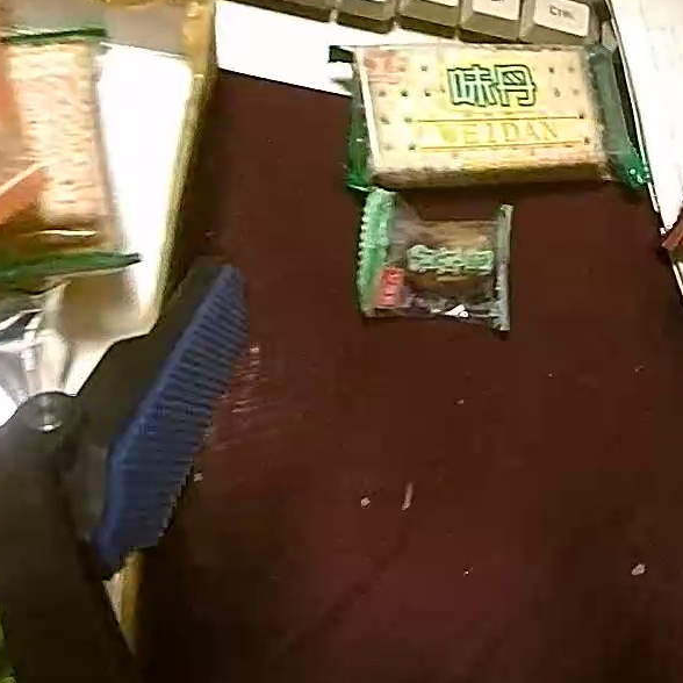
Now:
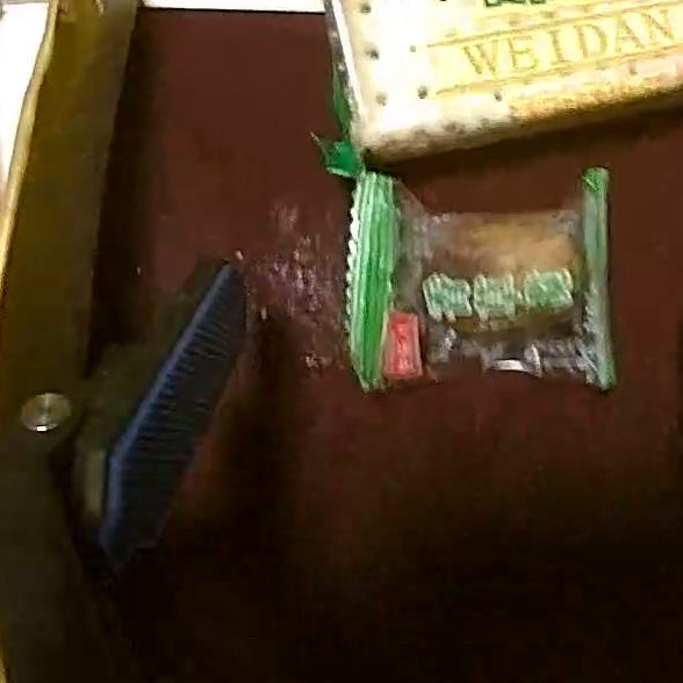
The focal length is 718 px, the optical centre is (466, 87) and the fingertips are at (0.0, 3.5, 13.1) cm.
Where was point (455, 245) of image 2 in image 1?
[428, 230]
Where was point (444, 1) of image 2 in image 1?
[428, 97]
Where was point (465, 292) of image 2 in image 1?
[432, 255]
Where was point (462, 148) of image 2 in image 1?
[429, 186]
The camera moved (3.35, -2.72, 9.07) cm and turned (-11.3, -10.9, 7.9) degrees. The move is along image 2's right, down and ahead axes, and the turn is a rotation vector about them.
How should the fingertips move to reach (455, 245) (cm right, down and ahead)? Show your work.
In image 1: (428, 230)
Lens distortion: small
Corrected for the turn = (428, 230) rotated by (11.3, 10.9, -7.9) degrees = (575, 82)
Shift in y = 82 - 245 = -163 px
Pixels from centre = 82 - 87 = -5 px
Depth = (focal length · move down - pixels from centre · move ahead) / shift = (718 · (-2.72) - (-5) · 9.07) / (-163) = (-1952.96 - (-45.35)) / (-163) = -1907.61 / (-163) = 11.7 cm
Right of the camera = (x - centre x) · depth / focal length = (455 - 466) · 11.7 / 718 = -0.2 cm
Down from the camera = (y - centre y) · depth / focal length = (245 - 87) · 11.7 / 718 = 2.6 cm
Offset = (right, down, depth) - fingertips = (-0.2, 2.6, 11.7) - (0.0, 3.5, 13.1) = (-0.2, -0.9, -1.4) cm
If I closed now, would that point be between the fingertips? maybe
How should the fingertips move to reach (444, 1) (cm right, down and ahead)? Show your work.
In image 1: (428, 97)
Lens distortion: small
Corrected for the turn = (428, 97) rotated by (11.3, 10.9, -7.9) degrees = (558, -51)
Shift in x = 558 - 444 = 114 px
Pixels from centre = 558 - 466 = 92 px
Depth = (focal length · move right - pixels from centre · move ahead) / shift = (718 · 3.35 - 92 · 9.07) / 114 = (2405.3 - 834.44) / 114 = 1570.86 / 114 = 13.8 cm
Right of the camera = (x - centre x) · depth / focal length = (444 - 466) · 13.8 / 718 = -0.4 cm
Down from the camera = (y - centre y) · depth / focal length = (1 - 87) · 13.8 / 718 = -1.7 cm
Offset = (right, down, depth) - fingertips = (-0.4, -1.7, 13.8) - (0.0, 3.5, 13.1) = (-0.4, -5.2, 0.7) cm
If I closed now, would that point be between the fingertips? no
